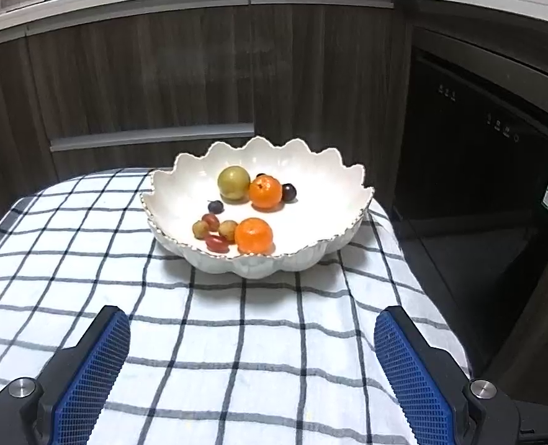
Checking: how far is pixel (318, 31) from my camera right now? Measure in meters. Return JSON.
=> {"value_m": 0.845}
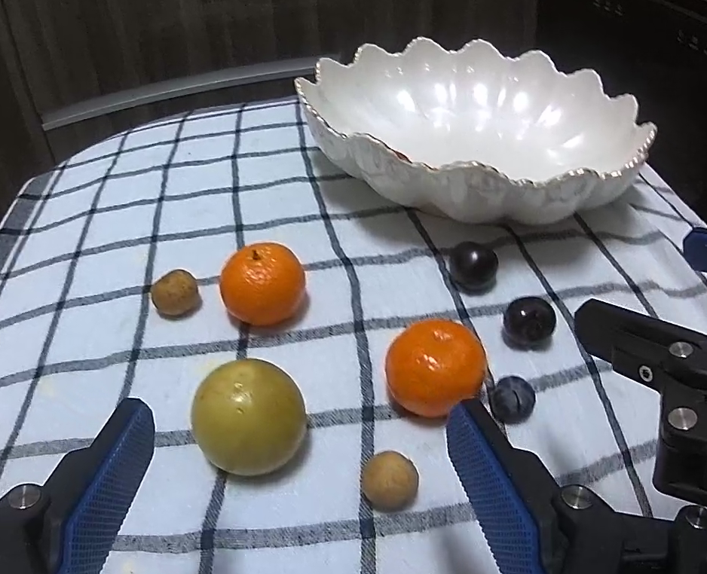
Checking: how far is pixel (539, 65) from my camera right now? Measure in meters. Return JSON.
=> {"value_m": 0.401}
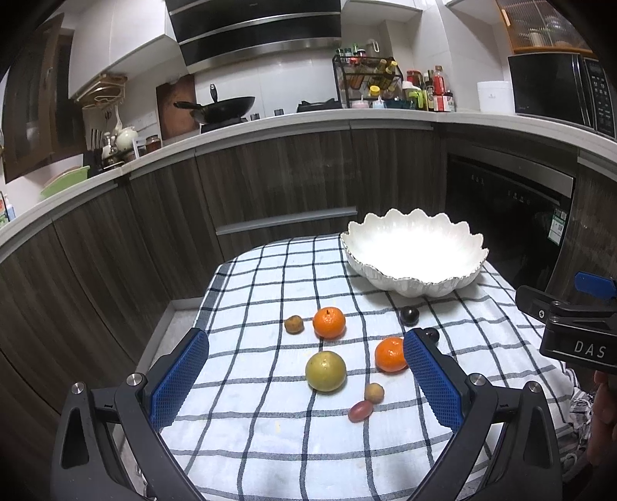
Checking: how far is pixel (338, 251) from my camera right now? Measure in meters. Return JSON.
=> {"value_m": 0.531}
